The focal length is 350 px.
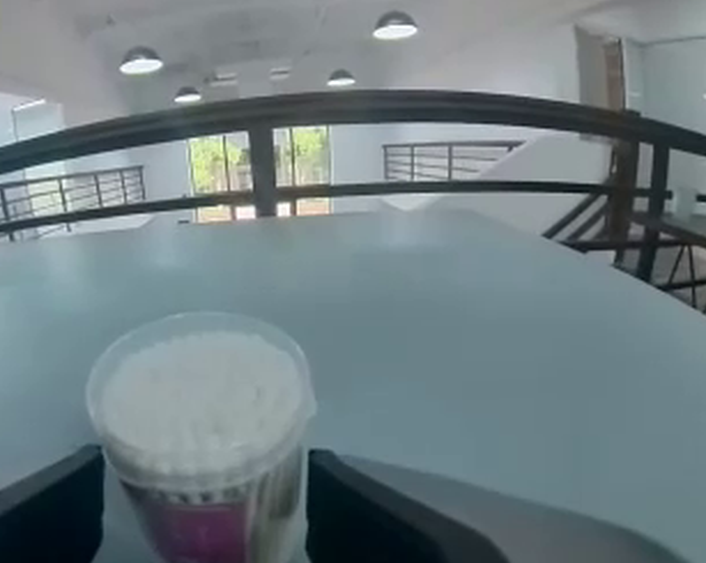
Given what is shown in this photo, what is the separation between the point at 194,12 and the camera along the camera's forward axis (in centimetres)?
420.1

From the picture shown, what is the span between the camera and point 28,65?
2.830 meters

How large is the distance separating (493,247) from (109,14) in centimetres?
606.0

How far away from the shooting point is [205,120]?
746 millimetres

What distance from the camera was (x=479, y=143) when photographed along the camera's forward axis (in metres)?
4.931

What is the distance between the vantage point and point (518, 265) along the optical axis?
0.482 metres

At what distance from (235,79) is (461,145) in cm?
415.2

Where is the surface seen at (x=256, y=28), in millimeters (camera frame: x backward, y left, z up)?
(-5054, 1281, 4323)

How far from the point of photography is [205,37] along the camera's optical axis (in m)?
4.916

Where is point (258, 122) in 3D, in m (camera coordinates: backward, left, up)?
(-0.779, 0.204, 0.385)

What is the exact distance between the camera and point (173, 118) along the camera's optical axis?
0.726 m

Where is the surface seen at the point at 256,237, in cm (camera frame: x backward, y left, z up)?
(-60.3, 16.7, 7.9)

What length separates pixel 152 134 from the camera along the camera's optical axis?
2.385 feet

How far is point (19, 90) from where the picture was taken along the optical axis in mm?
2807
